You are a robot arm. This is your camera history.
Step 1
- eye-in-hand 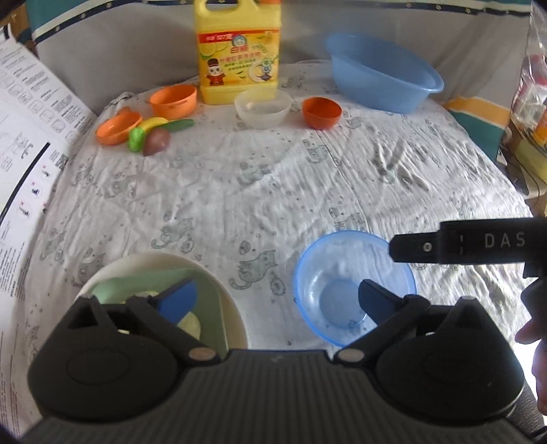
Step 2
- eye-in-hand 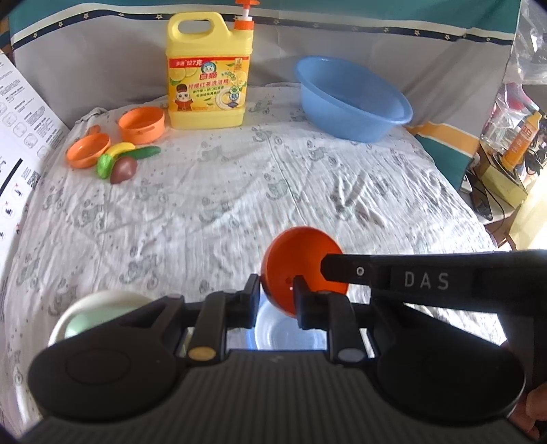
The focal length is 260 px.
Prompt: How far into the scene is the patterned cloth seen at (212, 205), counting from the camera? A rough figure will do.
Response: Around 343 mm.

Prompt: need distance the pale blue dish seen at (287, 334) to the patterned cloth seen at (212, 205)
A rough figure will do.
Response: My estimate is 197 mm.

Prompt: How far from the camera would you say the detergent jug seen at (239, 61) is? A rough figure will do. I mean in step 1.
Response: 383 mm or so.

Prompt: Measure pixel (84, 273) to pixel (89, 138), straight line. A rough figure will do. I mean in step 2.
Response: Around 295 mm.

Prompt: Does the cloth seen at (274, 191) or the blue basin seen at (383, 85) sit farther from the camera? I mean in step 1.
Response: Looks like the blue basin.

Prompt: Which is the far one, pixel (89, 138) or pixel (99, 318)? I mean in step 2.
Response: Pixel (89, 138) lies farther out.

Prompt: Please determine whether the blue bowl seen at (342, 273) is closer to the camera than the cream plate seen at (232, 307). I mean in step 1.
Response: No

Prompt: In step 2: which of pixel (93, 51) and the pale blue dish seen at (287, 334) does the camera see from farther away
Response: Pixel (93, 51) is more distant.

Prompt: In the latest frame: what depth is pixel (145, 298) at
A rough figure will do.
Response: About 227 mm.

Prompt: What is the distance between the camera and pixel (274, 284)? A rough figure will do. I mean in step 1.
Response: 235 mm or so.

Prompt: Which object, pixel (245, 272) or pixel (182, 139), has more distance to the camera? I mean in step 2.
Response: That would be pixel (182, 139).

